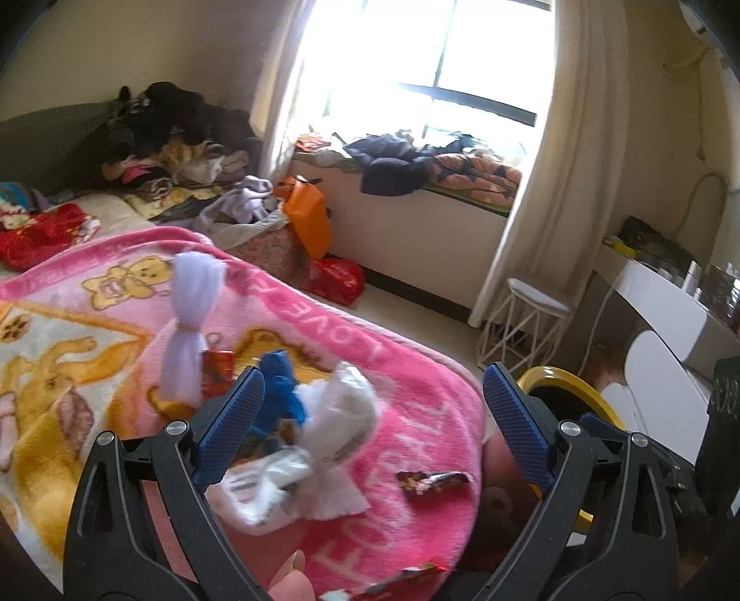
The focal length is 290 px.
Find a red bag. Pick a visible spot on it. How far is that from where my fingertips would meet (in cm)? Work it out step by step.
Where the fingertips would meet: at (369, 368), depth ≈ 13.1 cm
Red bag: at (338, 278), depth ≈ 148.1 cm
Forward = object depth − fingertip depth = 148.1 − 13.1 = 135.0 cm
Right of the fingertips ≈ -16.7 cm
Down from the fingertips ≈ -12.0 cm
Distance = √(forward² + right² + down²) = √(135.0² + (-16.7)² + (-12.0)²) = 136.6 cm
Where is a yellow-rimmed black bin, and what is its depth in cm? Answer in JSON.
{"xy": [569, 384], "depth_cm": 34.5}
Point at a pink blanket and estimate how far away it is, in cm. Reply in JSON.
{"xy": [407, 370], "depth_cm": 36.2}
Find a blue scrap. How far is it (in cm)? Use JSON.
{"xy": [278, 393], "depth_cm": 20.3}
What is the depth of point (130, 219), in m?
0.677
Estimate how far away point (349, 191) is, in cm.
158.2
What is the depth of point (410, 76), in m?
1.771
